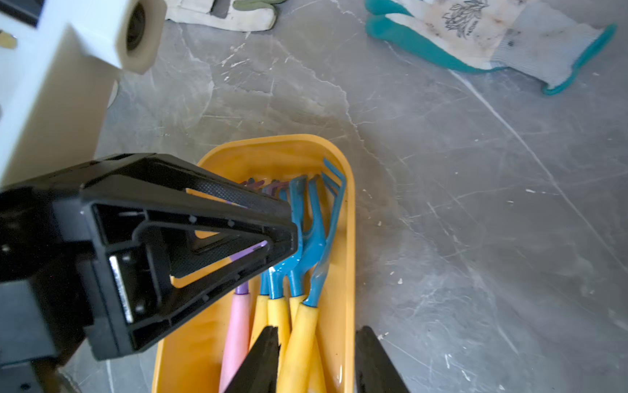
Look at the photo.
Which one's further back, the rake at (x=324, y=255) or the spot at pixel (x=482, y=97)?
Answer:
spot at pixel (x=482, y=97)
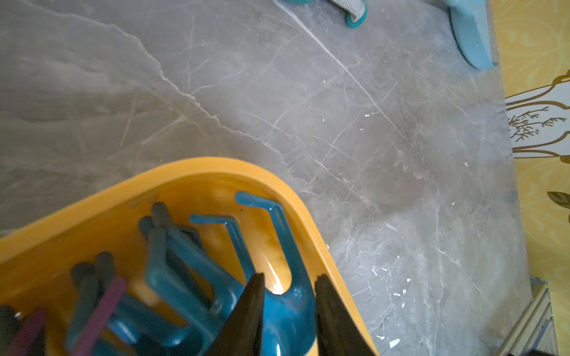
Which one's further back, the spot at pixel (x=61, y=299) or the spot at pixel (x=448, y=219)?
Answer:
spot at pixel (x=448, y=219)
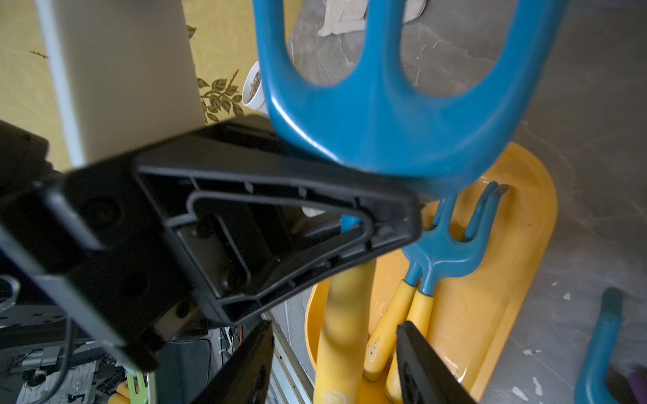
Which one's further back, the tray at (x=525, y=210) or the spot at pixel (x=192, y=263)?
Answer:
tray at (x=525, y=210)
